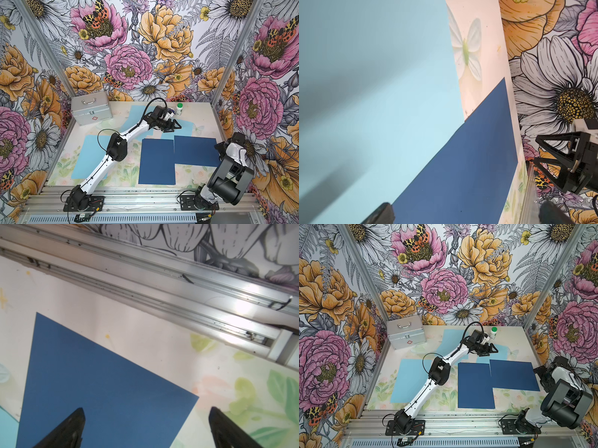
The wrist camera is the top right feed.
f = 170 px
Would point 360,21 be more than 20 centimetres from the camera in this shot?
A: No
B: Yes
A
Would the light sky-blue paper sheet at 325,89 be more than 4.6 centimetres from the camera in this shot?
A: Yes
B: No
A
Would point 447,143 be more than 10 centimetres from the camera in this shot?
A: Yes
B: No
A
Would point 505,61 be more than 23 centimetres from the camera in this shot?
A: Yes
B: No
A
Would point 539,24 be more than 20 centimetres from the camera in this shot?
A: Yes
B: No
A
Would point 570,196 be more than 100 centimetres from the camera in this shot?
A: Yes
B: No
B
Is the distance from the camera to point 446,75 greater than the distance to point 513,62?
A: No
B: Yes
A
